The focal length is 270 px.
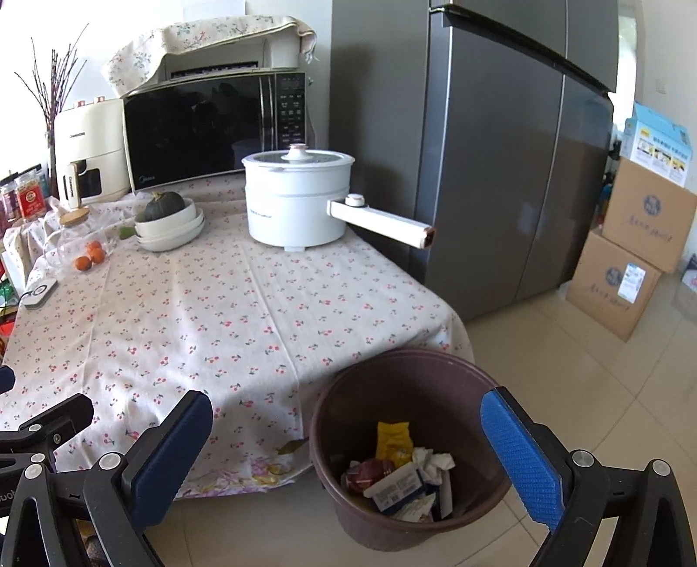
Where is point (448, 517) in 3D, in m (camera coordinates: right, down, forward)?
(0.170, 0.384, 0.424)

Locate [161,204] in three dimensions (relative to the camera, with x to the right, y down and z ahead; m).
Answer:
(-0.421, -0.200, 0.603)

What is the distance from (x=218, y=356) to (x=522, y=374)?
0.765 meters

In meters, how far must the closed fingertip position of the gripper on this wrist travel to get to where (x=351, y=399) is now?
0.323

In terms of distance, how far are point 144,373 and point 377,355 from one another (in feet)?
1.050

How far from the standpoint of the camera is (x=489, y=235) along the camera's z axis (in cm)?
75.6

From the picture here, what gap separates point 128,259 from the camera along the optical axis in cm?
58.8

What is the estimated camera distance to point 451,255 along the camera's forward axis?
28.48 inches

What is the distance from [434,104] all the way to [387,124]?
18.2 centimetres

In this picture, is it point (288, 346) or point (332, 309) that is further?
point (332, 309)

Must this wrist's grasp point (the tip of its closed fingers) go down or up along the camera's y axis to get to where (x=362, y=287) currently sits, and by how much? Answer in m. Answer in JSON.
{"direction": "up", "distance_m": 0.047}

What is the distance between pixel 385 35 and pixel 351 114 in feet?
0.930

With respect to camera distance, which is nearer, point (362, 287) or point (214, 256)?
point (362, 287)

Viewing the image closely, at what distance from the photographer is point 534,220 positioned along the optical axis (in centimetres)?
82.7

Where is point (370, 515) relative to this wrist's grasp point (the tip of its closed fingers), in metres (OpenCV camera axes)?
(0.019, 0.178, 0.122)

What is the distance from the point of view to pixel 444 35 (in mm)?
444

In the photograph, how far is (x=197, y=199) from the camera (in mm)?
732

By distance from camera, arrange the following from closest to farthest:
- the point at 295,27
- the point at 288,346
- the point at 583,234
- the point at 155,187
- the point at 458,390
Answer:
the point at 288,346 → the point at 458,390 → the point at 295,27 → the point at 155,187 → the point at 583,234

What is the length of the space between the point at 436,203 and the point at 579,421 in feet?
2.180

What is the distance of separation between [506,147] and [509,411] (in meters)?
0.743

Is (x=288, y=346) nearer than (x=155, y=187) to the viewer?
Yes

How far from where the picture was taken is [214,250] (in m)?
0.631

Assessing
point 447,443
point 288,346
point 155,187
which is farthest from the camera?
point 155,187

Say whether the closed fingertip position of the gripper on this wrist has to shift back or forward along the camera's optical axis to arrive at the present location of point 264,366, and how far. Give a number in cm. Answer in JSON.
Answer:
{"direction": "forward", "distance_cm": 23.7}

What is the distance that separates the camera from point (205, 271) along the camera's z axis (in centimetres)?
55.6

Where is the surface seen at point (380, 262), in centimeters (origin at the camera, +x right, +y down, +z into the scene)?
(6.1, -6.0, 61.6)

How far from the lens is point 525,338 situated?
2.904 feet
